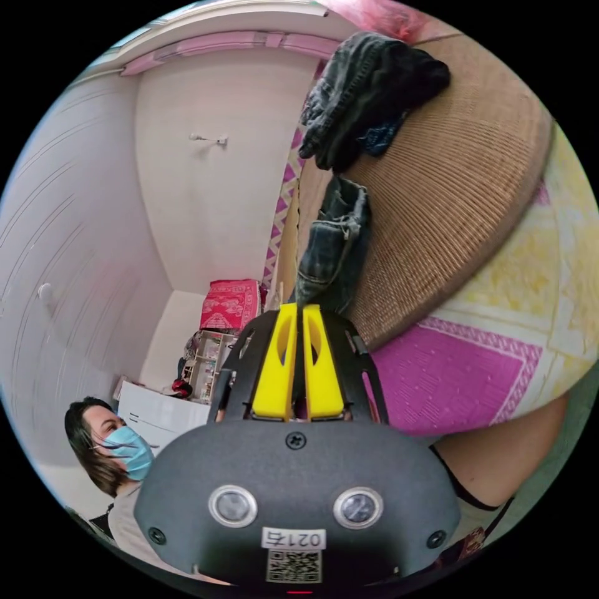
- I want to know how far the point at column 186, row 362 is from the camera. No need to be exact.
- 90 in or so.
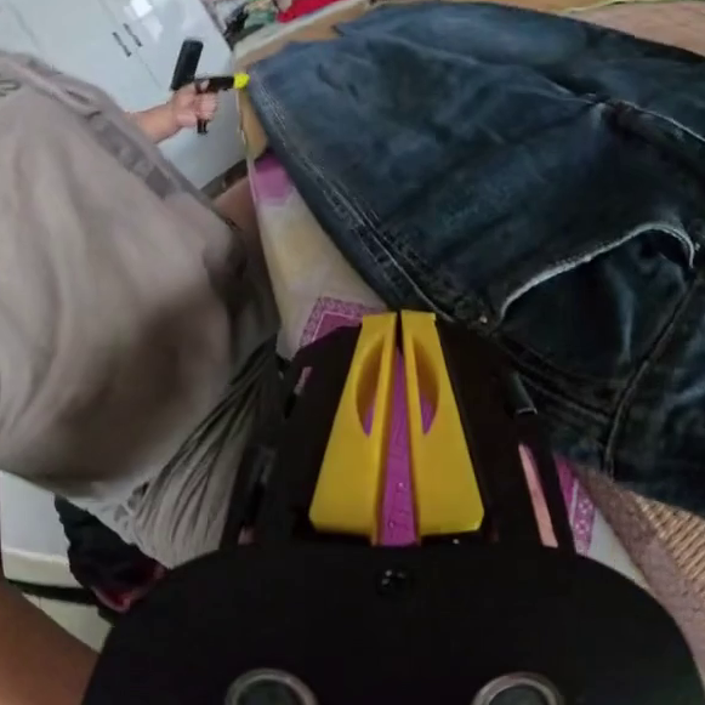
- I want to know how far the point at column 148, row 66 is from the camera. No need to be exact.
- 54 in or so.
